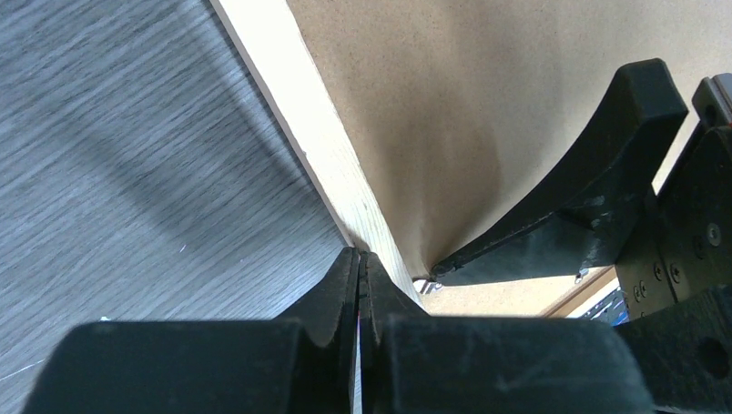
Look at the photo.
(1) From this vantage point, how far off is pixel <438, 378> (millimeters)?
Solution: 31 millimeters
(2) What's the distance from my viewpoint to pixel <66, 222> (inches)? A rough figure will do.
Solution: 4 inches
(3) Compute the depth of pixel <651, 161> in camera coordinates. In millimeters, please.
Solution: 110 millimeters
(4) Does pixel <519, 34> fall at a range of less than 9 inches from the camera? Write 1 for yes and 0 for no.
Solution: 1
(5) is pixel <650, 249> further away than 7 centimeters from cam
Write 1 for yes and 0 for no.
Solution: 1
